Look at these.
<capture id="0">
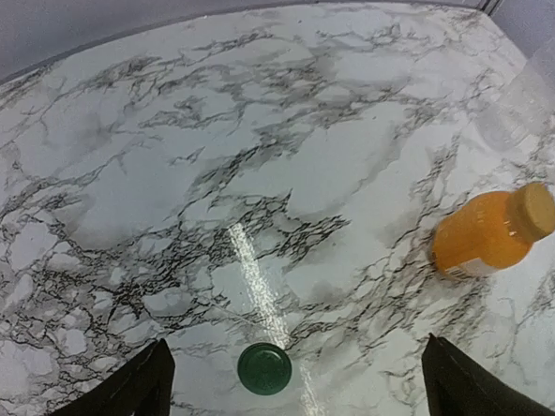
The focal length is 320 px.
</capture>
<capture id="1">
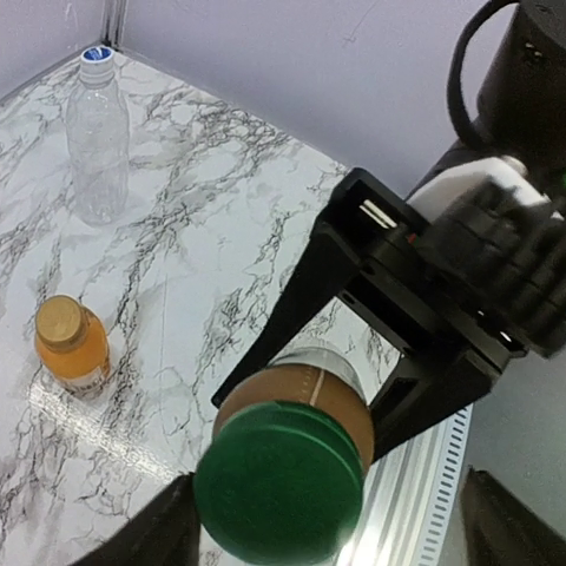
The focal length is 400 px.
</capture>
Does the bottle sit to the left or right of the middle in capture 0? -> Right
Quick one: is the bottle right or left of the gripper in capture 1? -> Left
